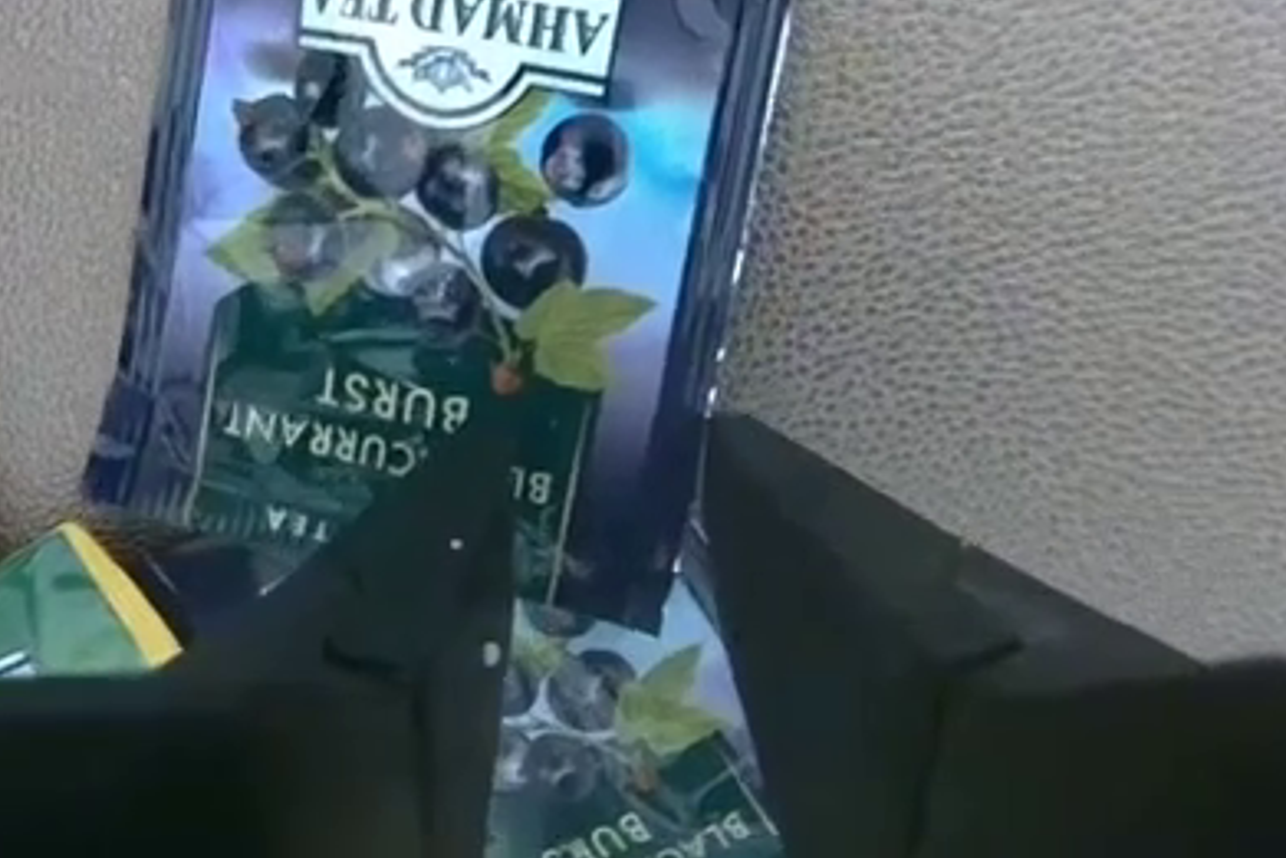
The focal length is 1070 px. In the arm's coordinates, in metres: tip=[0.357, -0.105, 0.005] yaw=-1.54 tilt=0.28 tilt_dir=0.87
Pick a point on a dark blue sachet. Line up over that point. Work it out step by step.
Dark blue sachet: pixel (448, 238)
Where the gripper would land: (623, 457)
Gap right in the image ≈ -0.018 m
Gap up in the image ≈ 0.022 m
Image right, in the arm's axes = (cos(yaw), sin(yaw)) = (cos(-1.54), sin(-1.54)) = (0.031, -1.000)
Image up, in the arm's axes = (-sin(yaw), cos(yaw)) = (1.000, 0.031)
Move = gap right × image right + gap up × image up = -0.018 × (0.031, -1.000) + 0.022 × (1.000, 0.031) = (0.021, 0.019) m
Goal = tip + move = (0.357, -0.105) + (0.021, 0.019) = (0.378, -0.086) m
Distance to move = √(0.021² + 0.019²) = 0.028 m
Lined up before the move (within 0.02 m)? 0.028 ≥ 0.02, so no
